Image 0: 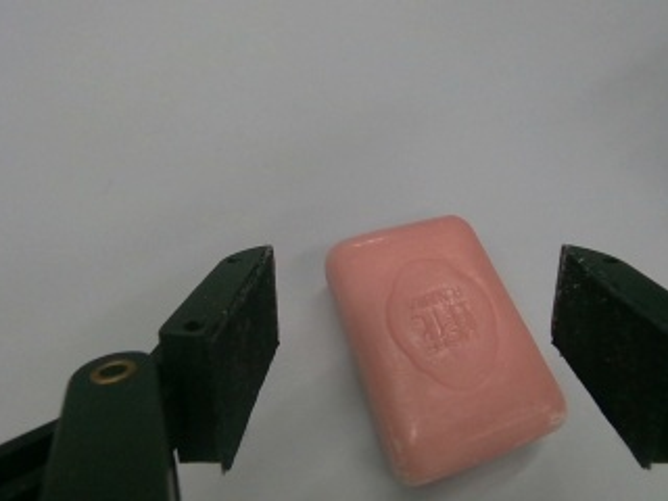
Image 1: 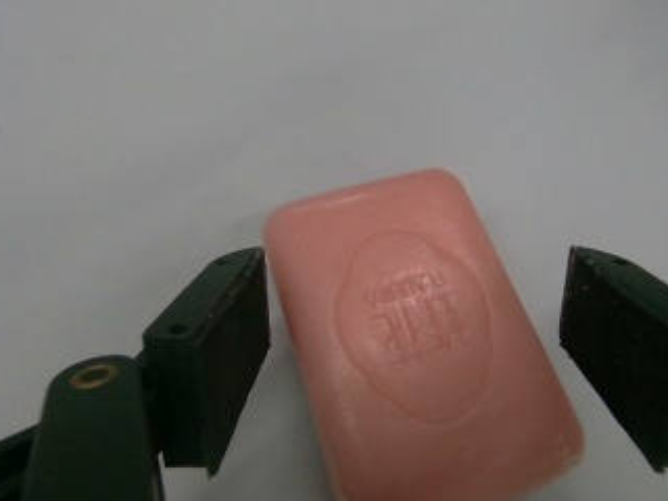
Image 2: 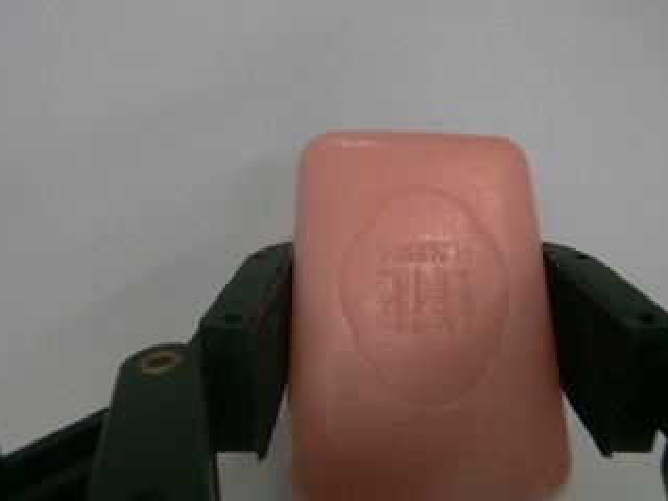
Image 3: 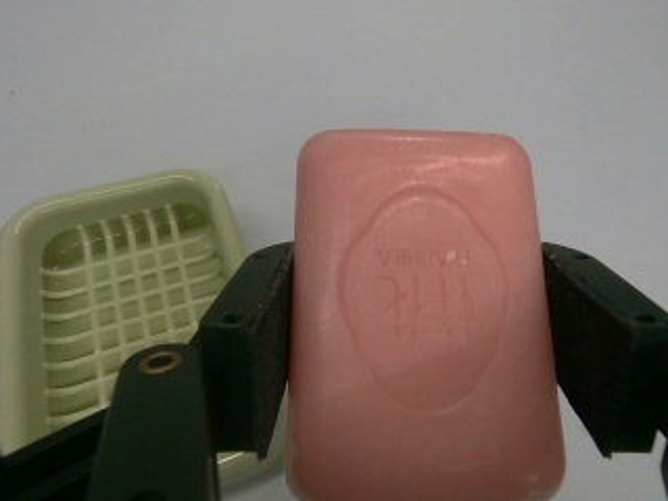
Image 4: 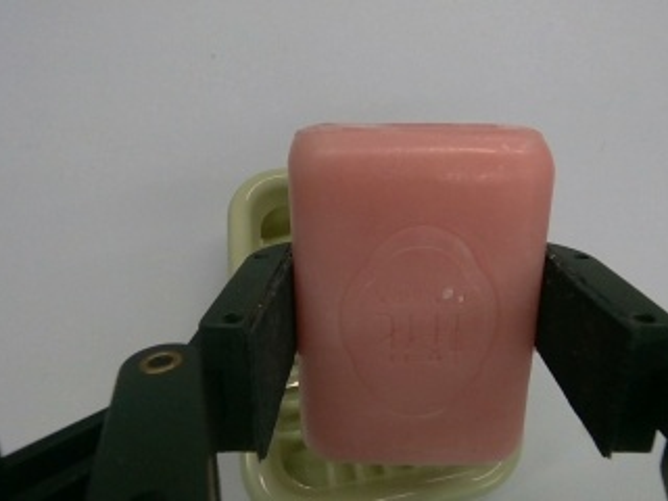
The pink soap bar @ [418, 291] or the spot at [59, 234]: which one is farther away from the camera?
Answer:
The spot at [59, 234]
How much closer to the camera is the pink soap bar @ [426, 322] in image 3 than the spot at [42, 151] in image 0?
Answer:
0.134 m
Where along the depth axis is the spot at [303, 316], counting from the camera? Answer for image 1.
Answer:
0.099 m
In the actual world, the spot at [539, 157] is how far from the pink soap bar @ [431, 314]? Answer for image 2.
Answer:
0.100 m
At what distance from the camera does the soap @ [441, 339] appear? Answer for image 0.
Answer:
0.129 m
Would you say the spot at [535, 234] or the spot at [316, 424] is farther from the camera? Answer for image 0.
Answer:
The spot at [535, 234]
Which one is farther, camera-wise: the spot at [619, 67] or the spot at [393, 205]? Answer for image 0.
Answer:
The spot at [619, 67]
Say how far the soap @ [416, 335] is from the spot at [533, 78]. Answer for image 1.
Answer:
0.121 m
